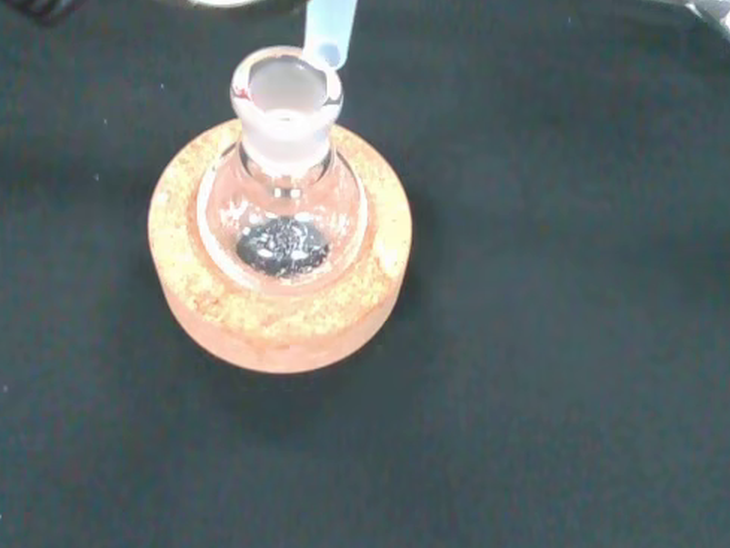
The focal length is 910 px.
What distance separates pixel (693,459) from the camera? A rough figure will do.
288 millimetres

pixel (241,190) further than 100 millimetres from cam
Yes

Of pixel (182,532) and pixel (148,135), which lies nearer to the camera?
Pixel (182,532)

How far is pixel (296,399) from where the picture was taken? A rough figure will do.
285 millimetres

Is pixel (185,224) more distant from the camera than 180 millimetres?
Yes

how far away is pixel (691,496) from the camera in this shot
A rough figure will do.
283 millimetres

